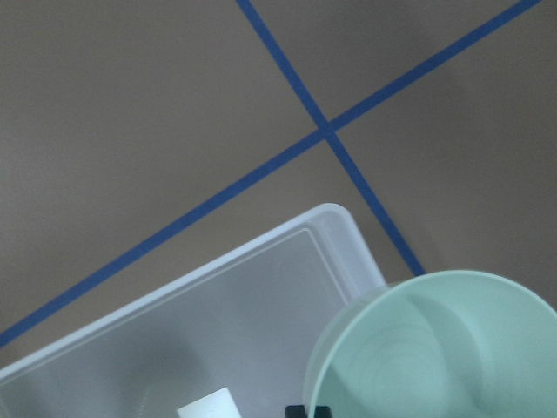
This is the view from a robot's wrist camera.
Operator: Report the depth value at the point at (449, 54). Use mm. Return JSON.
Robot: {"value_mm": 346}
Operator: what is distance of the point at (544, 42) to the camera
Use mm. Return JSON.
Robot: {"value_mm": 350}
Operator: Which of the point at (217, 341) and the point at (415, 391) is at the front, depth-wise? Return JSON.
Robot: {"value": "point at (415, 391)"}
